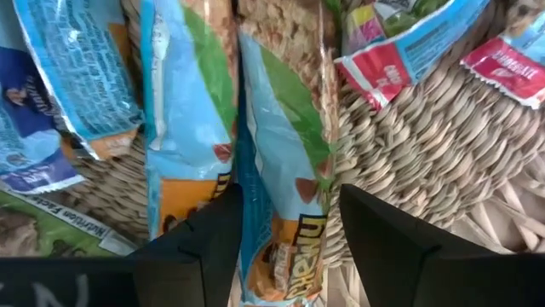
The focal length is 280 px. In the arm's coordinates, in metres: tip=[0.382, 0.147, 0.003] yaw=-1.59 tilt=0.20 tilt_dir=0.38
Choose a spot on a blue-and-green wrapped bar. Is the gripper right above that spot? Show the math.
Blue-and-green wrapped bar: at (281, 153)
Going straight down, the gripper lands at: (297, 198)
Offset right in the image ≈ -0.005 m
Offset up in the image ≈ 0.021 m
Image right, in the arm's axes = (cos(yaw), sin(yaw)) = (cos(-1.59), sin(-1.59)) = (-0.019, -1.000)
Image up, in the arm's axes = (-sin(yaw), cos(yaw)) = (1.000, -0.019)
Move = offset right · image right + offset up · image up = -0.005 · (-0.019, -1.000) + 0.021 · (1.000, -0.019) = (0.021, 0.005) m
Goal = tip + move = (0.382, 0.147) + (0.021, 0.005) = (0.403, 0.152) m
Length of the move = √(0.021² + 0.005²) = 0.022 m
Lined up (within 0.02 m)? 0.022 ≥ 0.02, so no
